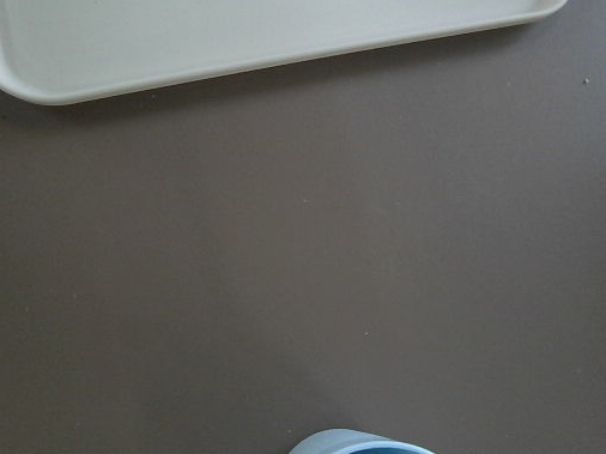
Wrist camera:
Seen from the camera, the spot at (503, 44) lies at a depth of 0.29 m.
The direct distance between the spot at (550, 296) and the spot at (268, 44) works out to 0.19 m.
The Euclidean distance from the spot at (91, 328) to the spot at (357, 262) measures 0.12 m.
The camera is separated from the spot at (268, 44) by 0.28 m.
